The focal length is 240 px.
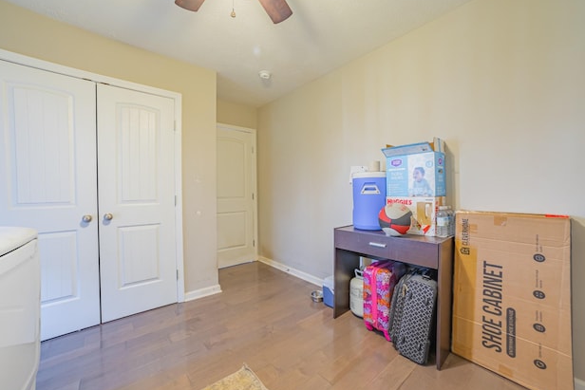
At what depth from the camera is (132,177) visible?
2228 mm

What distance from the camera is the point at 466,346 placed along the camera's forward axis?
155 centimetres

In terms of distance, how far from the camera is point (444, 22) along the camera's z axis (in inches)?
71.6

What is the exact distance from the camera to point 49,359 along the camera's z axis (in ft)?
5.48

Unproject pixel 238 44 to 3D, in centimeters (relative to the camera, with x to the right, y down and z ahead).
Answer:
(-48, -136, 217)

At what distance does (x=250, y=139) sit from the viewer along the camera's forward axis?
3811 mm

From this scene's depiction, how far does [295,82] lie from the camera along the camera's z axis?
2.94m

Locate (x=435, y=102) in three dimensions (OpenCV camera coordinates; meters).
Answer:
(1.14, -0.73, 1.89)

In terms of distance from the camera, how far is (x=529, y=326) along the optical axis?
1.33 metres

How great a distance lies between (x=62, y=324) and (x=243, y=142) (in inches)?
110

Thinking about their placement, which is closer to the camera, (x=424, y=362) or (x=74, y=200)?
(x=424, y=362)

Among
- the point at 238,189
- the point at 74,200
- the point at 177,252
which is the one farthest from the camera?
the point at 238,189

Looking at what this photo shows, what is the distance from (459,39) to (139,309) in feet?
11.5

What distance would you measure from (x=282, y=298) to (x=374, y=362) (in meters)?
1.15

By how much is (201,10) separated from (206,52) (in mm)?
566

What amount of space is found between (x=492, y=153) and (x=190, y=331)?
2623mm

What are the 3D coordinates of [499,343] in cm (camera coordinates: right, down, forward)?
(124, 89, 143)

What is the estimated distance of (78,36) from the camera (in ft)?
6.51

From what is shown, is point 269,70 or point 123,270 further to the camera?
point 269,70

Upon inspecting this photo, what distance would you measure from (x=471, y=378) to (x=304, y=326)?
1.13m

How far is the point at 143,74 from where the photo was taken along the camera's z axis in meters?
2.28

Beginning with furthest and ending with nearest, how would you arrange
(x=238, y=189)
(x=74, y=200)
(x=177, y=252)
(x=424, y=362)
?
(x=238, y=189)
(x=177, y=252)
(x=74, y=200)
(x=424, y=362)

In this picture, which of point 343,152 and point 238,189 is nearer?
point 343,152
